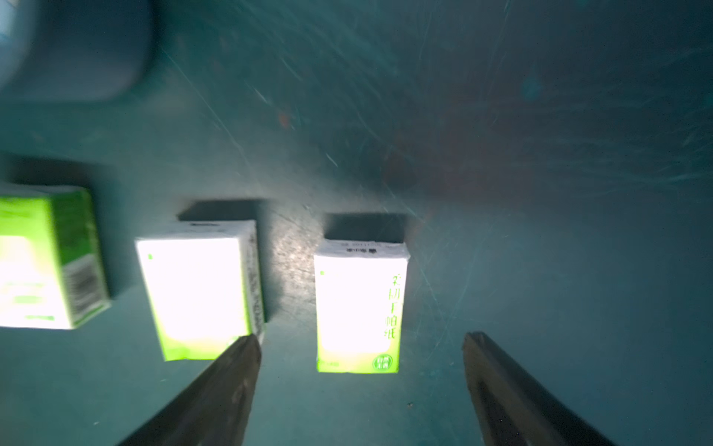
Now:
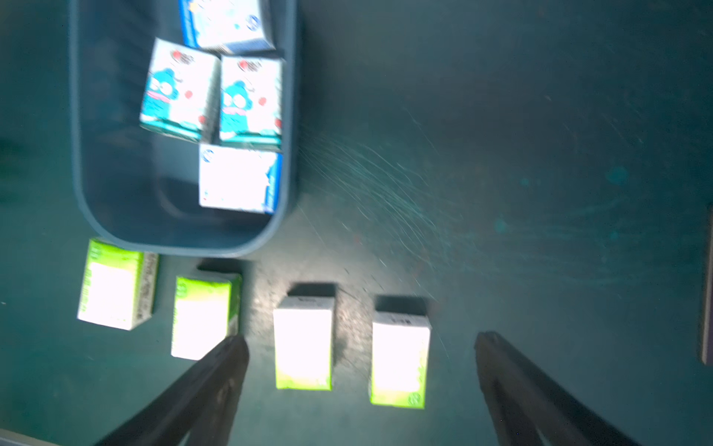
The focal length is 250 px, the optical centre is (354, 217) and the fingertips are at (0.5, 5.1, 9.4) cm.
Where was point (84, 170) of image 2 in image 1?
out of view
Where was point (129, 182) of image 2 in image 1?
out of view
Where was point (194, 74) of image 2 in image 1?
out of view
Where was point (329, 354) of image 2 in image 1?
[247, 306]
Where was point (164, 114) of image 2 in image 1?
out of view
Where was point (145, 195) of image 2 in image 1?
out of view
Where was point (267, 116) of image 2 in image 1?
out of view
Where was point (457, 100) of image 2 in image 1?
out of view
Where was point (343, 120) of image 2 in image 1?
out of view
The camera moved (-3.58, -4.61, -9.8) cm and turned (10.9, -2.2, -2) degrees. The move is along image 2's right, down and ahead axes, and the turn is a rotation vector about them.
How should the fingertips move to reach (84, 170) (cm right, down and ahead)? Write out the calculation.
Same point in image 1: out of view, so can't triangulate
Estimated depth ≈ 19.5 cm
Right of the camera ≈ -21.2 cm
Down from the camera ≈ -3.4 cm
From the fingertips = (right, down, depth) - fingertips = (-21.2, -3.4, 19.5) - (0.5, 5.1, 9.4) = (-21.7, -8.5, 10.1) cm
Between the fingers? no
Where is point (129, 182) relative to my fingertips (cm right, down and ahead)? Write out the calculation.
Same point in image 1: out of view, so can't triangulate
Estimated depth ≈ 22.8 cm
Right of the camera ≈ -20.7 cm
Down from the camera ≈ -2.9 cm
From the fingertips = (right, down, depth) - fingertips = (-20.7, -2.9, 22.8) - (0.5, 5.1, 9.4) = (-21.2, -8.0, 13.4) cm
Between the fingers? no
